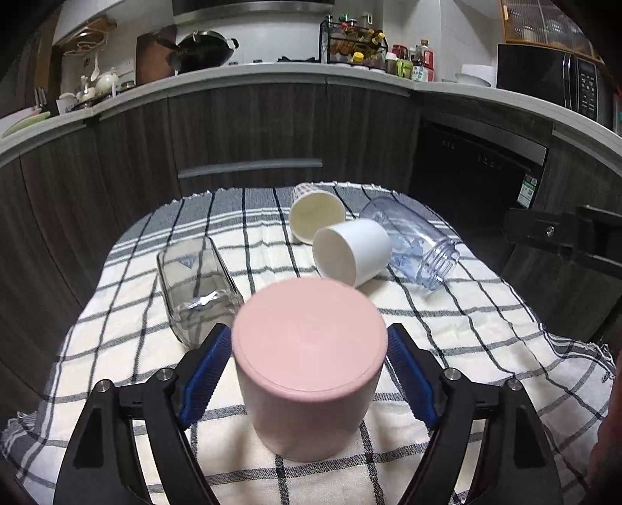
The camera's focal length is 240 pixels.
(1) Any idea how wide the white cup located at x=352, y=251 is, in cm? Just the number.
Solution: 8.6
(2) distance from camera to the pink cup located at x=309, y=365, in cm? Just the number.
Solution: 7.3
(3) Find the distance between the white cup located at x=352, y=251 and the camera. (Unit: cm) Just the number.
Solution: 21.0
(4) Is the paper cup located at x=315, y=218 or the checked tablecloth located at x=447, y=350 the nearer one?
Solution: checked tablecloth
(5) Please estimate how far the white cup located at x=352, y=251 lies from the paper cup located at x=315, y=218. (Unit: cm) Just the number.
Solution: 10.8
